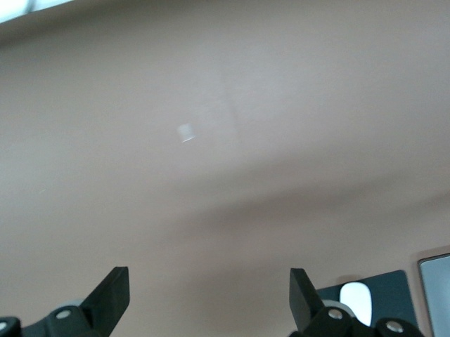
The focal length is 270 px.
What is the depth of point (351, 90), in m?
0.49
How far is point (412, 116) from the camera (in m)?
0.49
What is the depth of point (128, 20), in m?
0.49
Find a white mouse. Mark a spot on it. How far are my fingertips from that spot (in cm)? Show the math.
Where the fingertips would meet: at (210, 274), depth ≈ 16.4 cm
White mouse: at (355, 301), depth ≈ 53.9 cm
Ahead = object depth - fingertip depth = 53.9 - 16.4 = 37.5 cm
Right of the fingertips ≈ 26.6 cm
Down from the fingertips ≈ 19.8 cm
Distance = √(ahead² + right² + down²) = √(37.5² + 26.6² + 19.8²) = 50.1 cm
